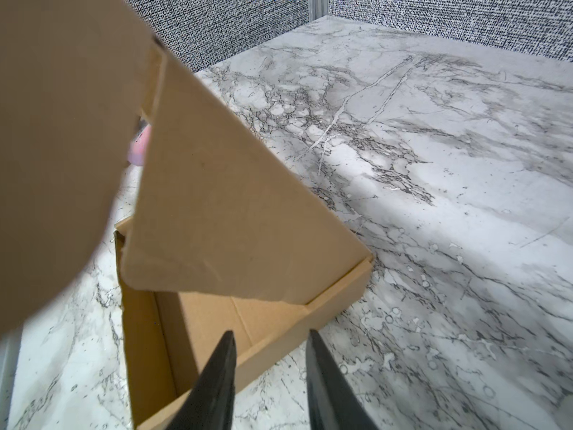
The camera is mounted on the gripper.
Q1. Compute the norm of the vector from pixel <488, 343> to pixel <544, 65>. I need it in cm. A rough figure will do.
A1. 39 cm

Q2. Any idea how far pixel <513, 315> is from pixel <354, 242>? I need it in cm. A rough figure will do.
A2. 13 cm

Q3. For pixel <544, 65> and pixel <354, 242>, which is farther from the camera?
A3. pixel <544, 65>

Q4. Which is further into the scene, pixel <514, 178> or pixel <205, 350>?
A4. pixel <514, 178>

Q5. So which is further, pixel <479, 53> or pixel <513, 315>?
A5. pixel <479, 53>

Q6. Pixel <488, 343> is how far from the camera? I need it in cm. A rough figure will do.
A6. 17 cm

